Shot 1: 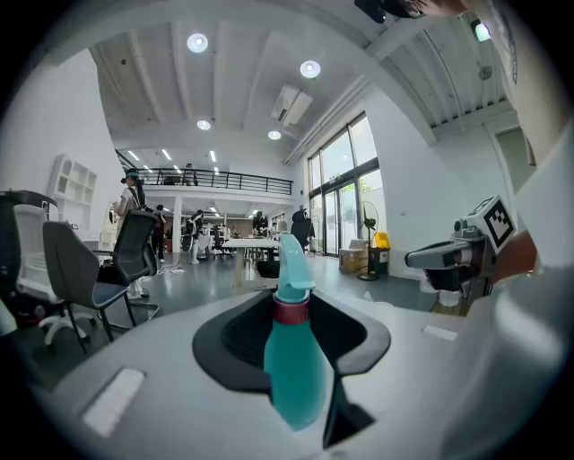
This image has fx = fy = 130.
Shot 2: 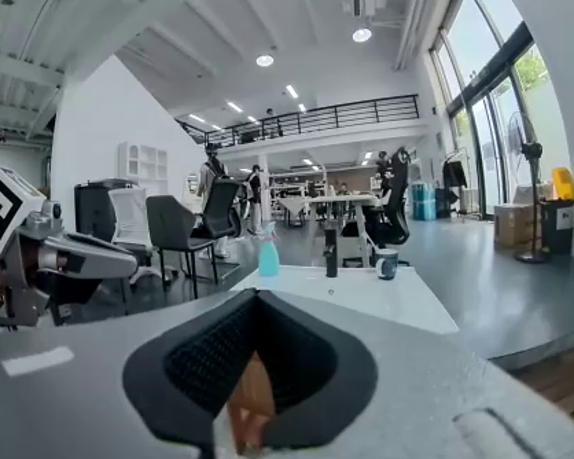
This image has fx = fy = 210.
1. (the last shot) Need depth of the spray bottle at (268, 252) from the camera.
0.8 m
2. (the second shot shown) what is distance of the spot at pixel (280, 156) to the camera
6.9 m
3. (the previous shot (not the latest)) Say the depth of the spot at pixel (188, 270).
2.5 m
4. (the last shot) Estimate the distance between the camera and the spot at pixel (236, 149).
6.7 m
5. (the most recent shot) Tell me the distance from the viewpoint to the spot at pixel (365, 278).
0.7 m
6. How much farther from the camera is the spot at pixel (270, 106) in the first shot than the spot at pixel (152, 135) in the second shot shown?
0.8 m
